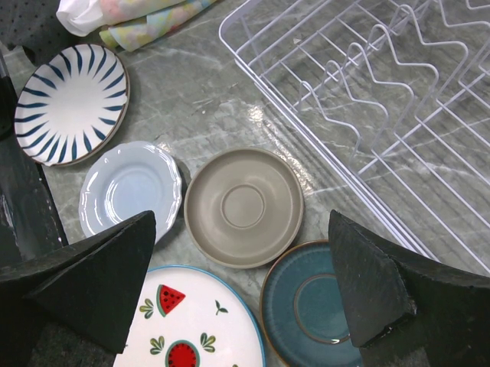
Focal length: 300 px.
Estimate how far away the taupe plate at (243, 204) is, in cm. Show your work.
Physical span ≈ 14.2 cm
Edge pixels: (244, 148), (244, 267)
Span in pixels = 267 - 148 = 119 px
Depth = focal length * physical span / span in pixels = 300 * 14.2 / 119 = 35.8 cm
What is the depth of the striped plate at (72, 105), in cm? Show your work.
Physical span ≈ 19.9 cm
Edge pixels: (19, 143), (125, 68)
Span in pixels = sqrt((125 - 19)^2 + (143 - 68)^2) = 130 px
Depth = focal length * physical span / span in pixels = 300 * 19.9 / 130 = 45.9 cm
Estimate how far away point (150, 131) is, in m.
0.426
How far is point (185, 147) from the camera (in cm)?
40.6
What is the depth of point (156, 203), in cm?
38.6
